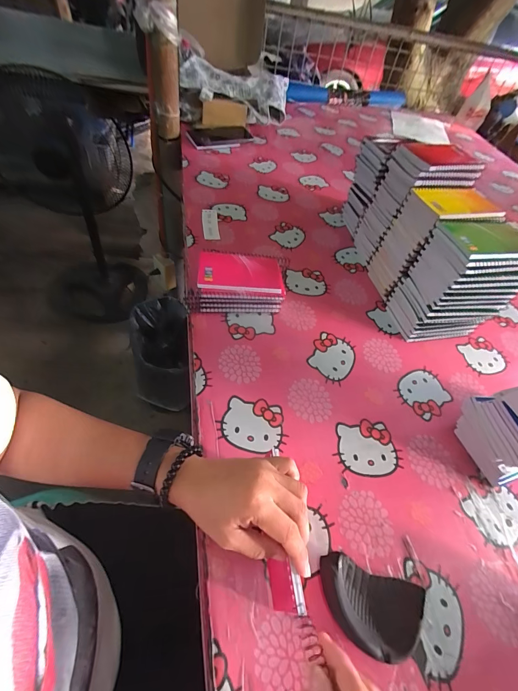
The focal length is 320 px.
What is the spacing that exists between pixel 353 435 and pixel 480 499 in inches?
6.70

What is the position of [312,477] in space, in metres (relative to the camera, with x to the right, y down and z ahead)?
(0.065, 0.161, 0.391)

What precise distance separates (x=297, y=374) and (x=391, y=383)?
147mm

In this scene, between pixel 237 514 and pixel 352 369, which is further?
pixel 352 369

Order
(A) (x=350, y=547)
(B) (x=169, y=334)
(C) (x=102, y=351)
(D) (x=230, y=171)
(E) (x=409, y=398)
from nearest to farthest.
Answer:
(A) (x=350, y=547)
(E) (x=409, y=398)
(D) (x=230, y=171)
(B) (x=169, y=334)
(C) (x=102, y=351)

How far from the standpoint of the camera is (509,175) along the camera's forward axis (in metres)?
1.080

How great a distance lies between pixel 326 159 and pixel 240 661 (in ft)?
3.625

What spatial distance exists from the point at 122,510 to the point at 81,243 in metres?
1.524

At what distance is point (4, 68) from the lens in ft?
4.355

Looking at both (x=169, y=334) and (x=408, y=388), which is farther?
(x=169, y=334)

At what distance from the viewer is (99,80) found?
132.0cm

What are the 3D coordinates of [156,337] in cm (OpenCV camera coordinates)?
(-38.0, -3.0, 118.3)

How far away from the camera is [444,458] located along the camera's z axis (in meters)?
0.430

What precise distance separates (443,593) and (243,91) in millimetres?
1198

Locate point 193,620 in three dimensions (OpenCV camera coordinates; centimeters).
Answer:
(-8.2, 34.5, 40.1)

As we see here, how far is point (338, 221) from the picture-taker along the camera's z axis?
2.468ft

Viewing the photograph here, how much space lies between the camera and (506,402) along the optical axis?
0.355 m

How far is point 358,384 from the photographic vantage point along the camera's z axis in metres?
0.481

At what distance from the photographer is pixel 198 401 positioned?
430mm

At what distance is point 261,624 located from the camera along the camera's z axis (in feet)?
0.992

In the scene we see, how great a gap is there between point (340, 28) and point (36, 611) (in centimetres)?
185.7

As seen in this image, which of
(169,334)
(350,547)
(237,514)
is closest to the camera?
(237,514)

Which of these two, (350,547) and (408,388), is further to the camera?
(408,388)
